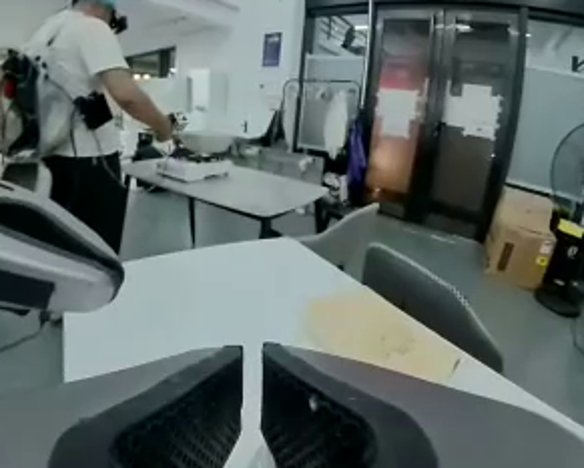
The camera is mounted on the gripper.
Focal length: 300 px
The camera sees the spot at pixel (450, 209) at a depth of 3.15 m.
From the camera's viewpoint, the closer of the grey chair at (434, 300) and the spot at pixel (388, 23) is the grey chair at (434, 300).
The estimated depth of the spot at pixel (237, 308) from the camera is 0.55 m.
In this photo, of the spot at pixel (199, 157) and the spot at pixel (322, 161), the one closer to the camera is the spot at pixel (199, 157).
The spot at pixel (243, 75) has a depth from the camera of 3.66 m.
The spot at pixel (197, 91) lies at roughly 3.90 m from the camera.
The distance from the spot at pixel (199, 157) to the grey chair at (434, 300) is 1.36 m.
